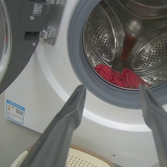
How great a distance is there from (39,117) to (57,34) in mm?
308

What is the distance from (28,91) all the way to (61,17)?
25.1 cm

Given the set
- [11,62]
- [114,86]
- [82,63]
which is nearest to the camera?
[11,62]

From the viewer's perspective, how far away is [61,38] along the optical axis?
1.143 ft

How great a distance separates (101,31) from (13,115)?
0.532 metres

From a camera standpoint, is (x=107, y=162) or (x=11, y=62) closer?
(x=11, y=62)

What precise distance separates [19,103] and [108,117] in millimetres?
303

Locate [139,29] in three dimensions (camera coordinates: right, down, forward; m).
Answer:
(0.268, -0.263, 0.605)

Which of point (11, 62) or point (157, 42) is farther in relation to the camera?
point (157, 42)

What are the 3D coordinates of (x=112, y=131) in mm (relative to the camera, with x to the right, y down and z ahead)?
(95, 161, 445)

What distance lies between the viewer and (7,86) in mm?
336

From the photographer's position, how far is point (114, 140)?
47.0 centimetres

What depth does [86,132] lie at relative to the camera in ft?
1.605

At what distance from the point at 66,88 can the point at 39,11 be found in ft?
0.733

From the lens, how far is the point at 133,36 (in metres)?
0.632

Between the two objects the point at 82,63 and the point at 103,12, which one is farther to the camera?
the point at 103,12

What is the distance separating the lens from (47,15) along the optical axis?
31.6 centimetres

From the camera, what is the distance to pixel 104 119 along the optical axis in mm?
446

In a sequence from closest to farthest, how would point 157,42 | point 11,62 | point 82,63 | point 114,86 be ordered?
point 11,62 → point 82,63 → point 114,86 → point 157,42

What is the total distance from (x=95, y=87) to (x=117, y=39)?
1.262 feet

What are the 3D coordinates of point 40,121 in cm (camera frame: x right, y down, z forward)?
(-15.2, 13.9, 53.4)

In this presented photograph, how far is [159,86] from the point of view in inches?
14.97

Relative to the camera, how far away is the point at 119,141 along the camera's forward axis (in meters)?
0.465
